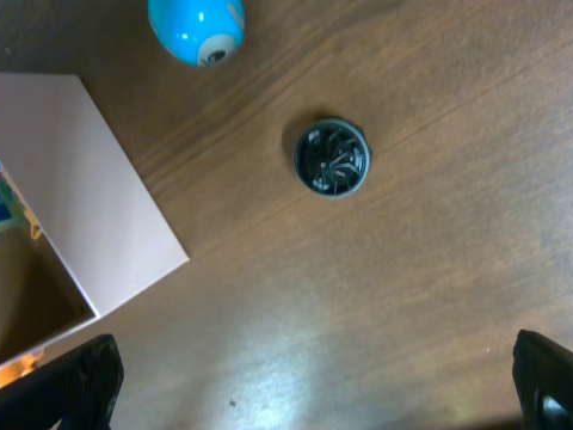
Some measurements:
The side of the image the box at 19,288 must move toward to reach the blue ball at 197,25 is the right.
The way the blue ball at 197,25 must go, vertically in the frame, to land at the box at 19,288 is down.
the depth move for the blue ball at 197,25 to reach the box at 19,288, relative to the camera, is farther
